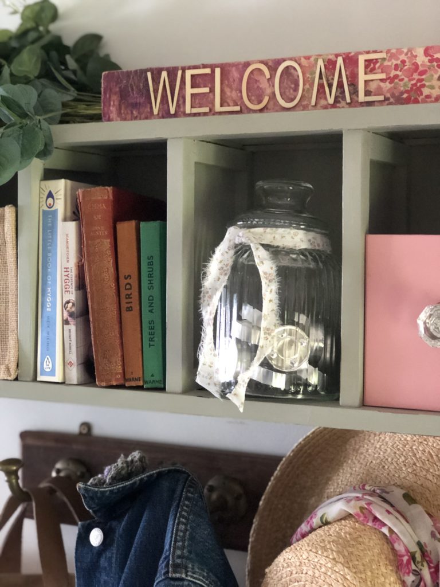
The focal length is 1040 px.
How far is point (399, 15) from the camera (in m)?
0.995
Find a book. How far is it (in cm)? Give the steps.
Pixel: (104, 269)
Edges: (102, 385), (112, 186)
Size in pixels = sqrt((112 - 102)^2 + (385 - 186)^2) = 199 px
Actual size ≈ 18.0 cm
Distance = focal length * actual size / size in pixels = 1040 * 18.0 / 199 = 94.1 cm
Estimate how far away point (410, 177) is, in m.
0.991
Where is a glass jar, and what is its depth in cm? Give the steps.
Pixel: (275, 302)
Edges: (273, 398), (280, 179)
Size in pixels = sqrt((280 - 273)^2 + (398 - 179)^2) = 219 px
Actual size ≈ 18.9 cm
Distance = focal length * actual size / size in pixels = 1040 * 18.9 / 219 = 89.8 cm
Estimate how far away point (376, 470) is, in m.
0.966
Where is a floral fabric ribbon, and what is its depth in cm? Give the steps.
Pixel: (267, 289)
Edges: (209, 390), (272, 229)
Size in pixels = sqrt((272 - 209)^2 + (390 - 229)^2) = 173 px
Actual size ≈ 14.7 cm
Distance = focal length * actual size / size in pixels = 1040 * 14.7 / 173 = 88.4 cm
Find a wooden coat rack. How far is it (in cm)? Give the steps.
Pixel: (206, 465)
Edges: (22, 443), (261, 493)
Size in pixels = sqrt((261 - 22)^2 + (493 - 443)^2) = 244 px
Actual size ≈ 26.0 cm
Distance = focal length * actual size / size in pixels = 1040 * 26.0 / 244 = 110.8 cm
